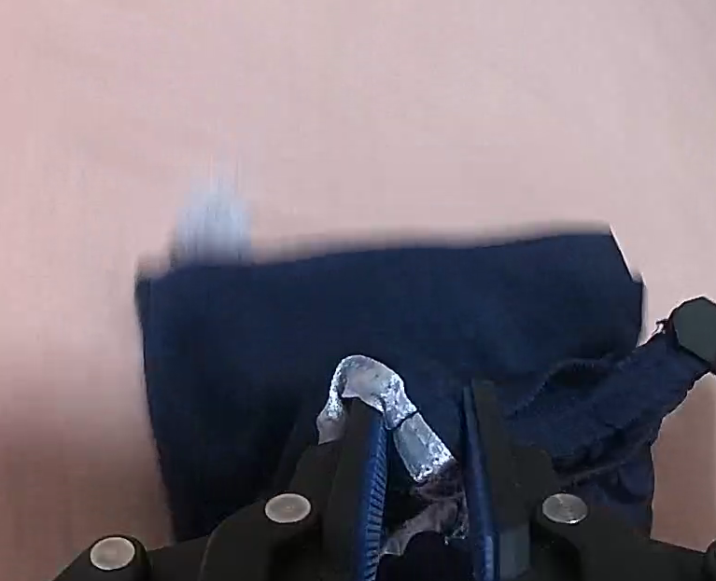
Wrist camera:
point 134,382/point 247,53 farther from lens	point 247,53
point 359,447 camera range (inches)	4
camera depth of point 680,362 (inches)	8
closer to camera (point 278,184 vs point 91,352)	point 91,352
viewer distance to point 335,313 (inches)	8
point 335,313 ↔ point 134,382 distance (inches)	3
